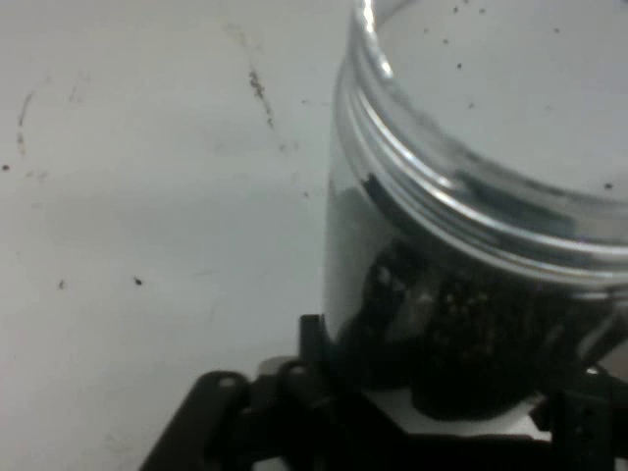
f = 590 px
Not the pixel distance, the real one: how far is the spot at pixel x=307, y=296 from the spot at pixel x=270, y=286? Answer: Looks like 0.017 m.
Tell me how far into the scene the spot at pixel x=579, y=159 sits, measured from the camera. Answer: I'd estimate 0.292 m.
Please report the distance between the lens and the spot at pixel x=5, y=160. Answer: Approximately 0.282 m.
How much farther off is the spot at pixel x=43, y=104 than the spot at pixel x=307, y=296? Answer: That's about 0.047 m.
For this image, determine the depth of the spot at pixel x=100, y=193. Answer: Around 0.275 m.
